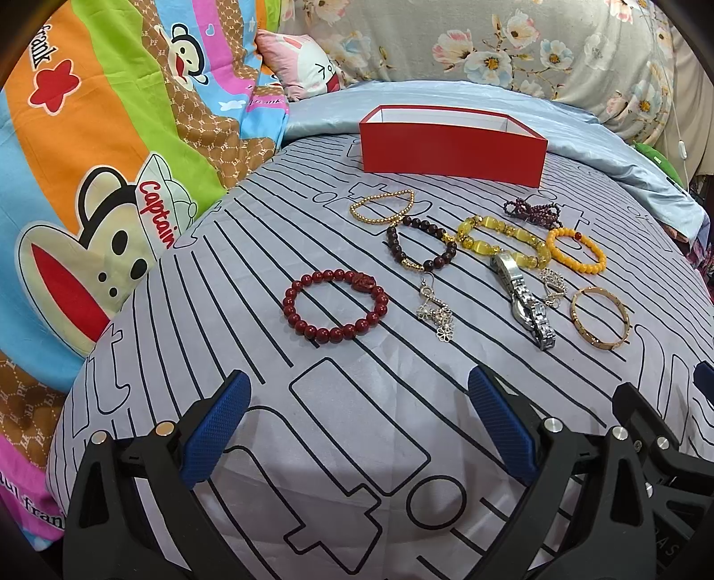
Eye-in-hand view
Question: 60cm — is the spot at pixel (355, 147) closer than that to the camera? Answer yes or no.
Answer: Yes

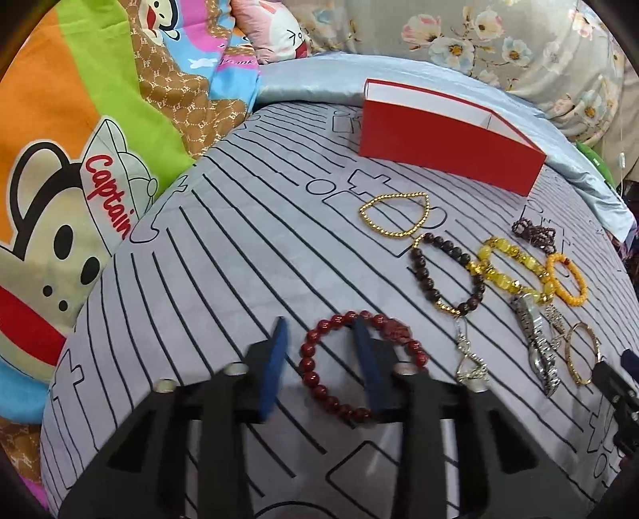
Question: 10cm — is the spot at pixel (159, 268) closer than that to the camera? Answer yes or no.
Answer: No

